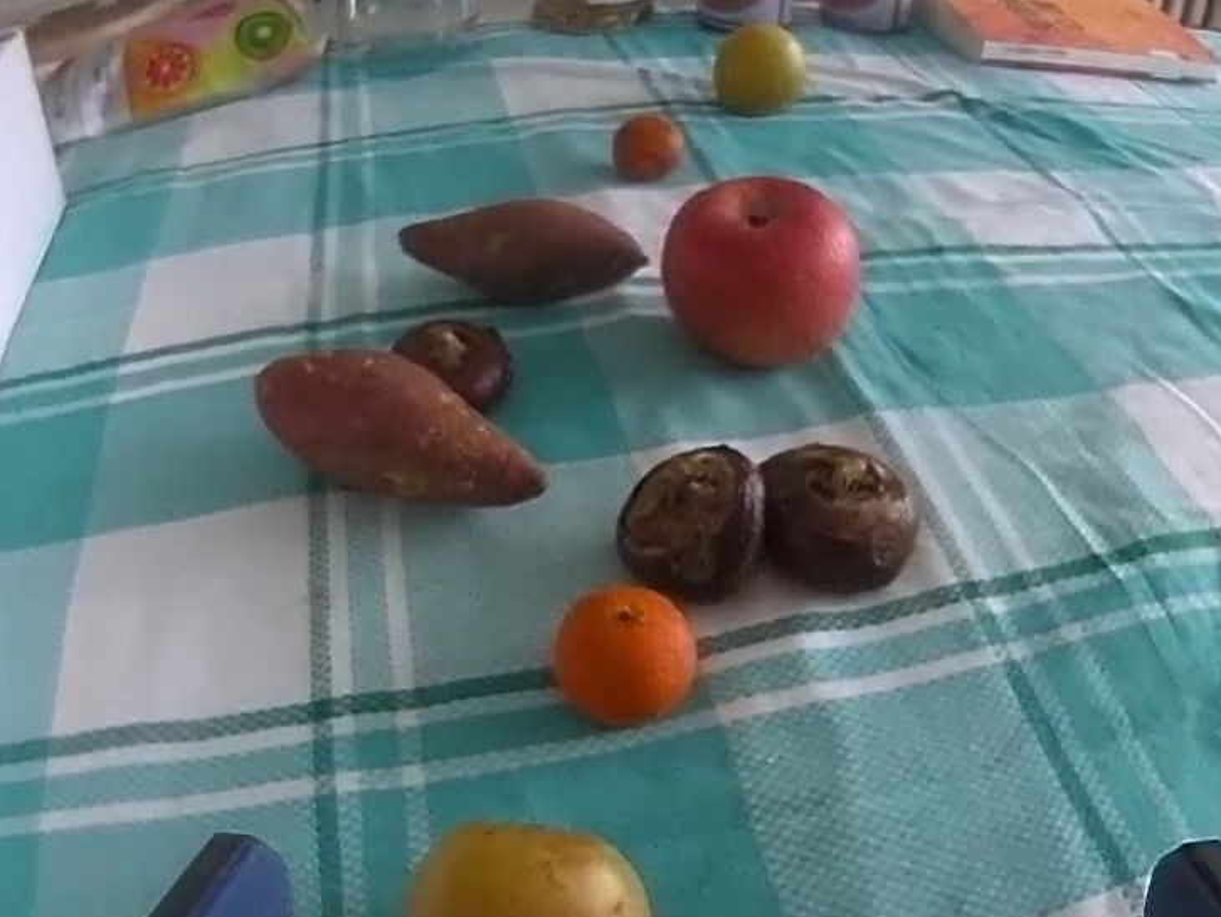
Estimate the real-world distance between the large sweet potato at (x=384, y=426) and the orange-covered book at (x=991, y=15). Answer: 53.9 cm.
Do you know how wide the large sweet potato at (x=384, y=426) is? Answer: 3.7 cm.
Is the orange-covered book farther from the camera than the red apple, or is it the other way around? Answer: The orange-covered book.
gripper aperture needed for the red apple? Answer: 6.4 cm.
